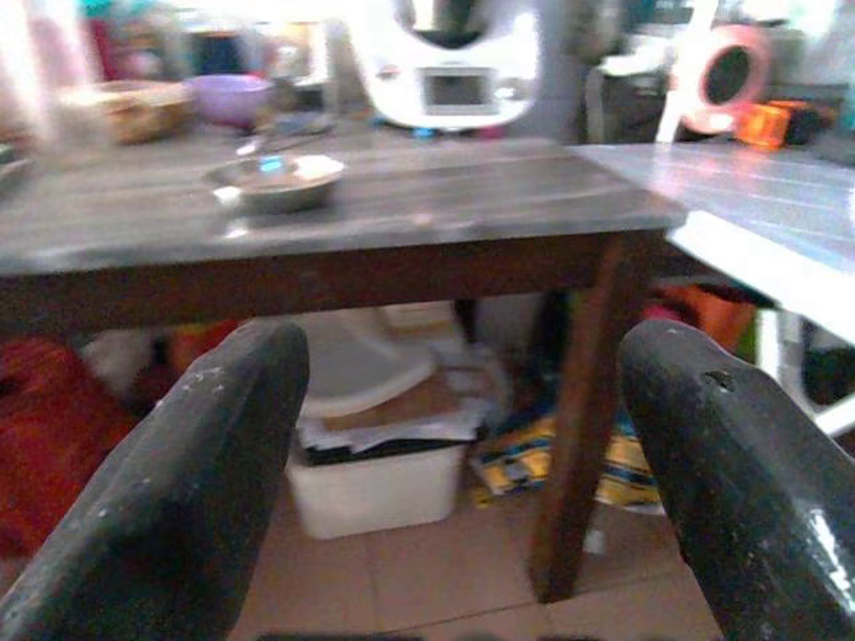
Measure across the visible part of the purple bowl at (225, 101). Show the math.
Real span ~ 10.6 cm
Edge pixels: (195, 101), (267, 101)
Span in the image = 267 - 195 = 72 px
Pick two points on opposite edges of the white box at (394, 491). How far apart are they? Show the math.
Real span ~ 29.6 cm
Edge pixels: (293, 493), (456, 491)
Span in the image = sqrt((456 - 293)**2 + (493 - 491)**2) = 163 px
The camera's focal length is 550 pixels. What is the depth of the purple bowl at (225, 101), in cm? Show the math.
Depth = focal length * real span / span in the image = 550 * 10.6 / 72 = 81.0 cm
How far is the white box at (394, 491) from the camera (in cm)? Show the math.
Depth = focal length * real span / span in the image = 550 * 29.6 / 163 = 99.9 cm
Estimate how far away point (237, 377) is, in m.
0.07
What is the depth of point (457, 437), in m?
0.94
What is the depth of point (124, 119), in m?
0.74
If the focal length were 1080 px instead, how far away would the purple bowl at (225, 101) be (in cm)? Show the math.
Depth = focal length * real span / span in the image = 1080 * 10.6 / 72 = 159.0 cm
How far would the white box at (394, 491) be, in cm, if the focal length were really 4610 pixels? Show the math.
Depth = focal length * real span / span in the image = 4610 * 29.6 / 163 = 837.2 cm
